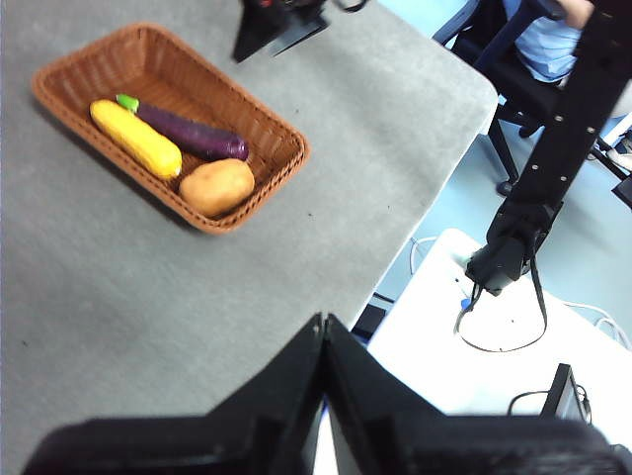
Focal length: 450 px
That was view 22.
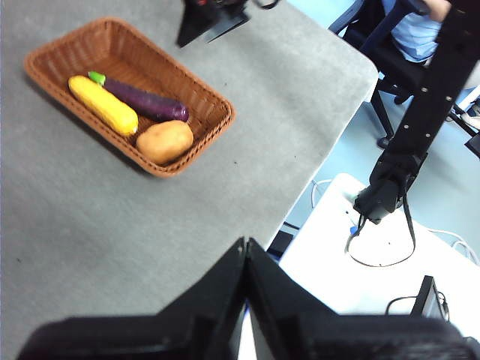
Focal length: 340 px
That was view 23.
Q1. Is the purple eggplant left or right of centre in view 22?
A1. left

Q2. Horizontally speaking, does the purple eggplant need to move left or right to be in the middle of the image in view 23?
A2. right

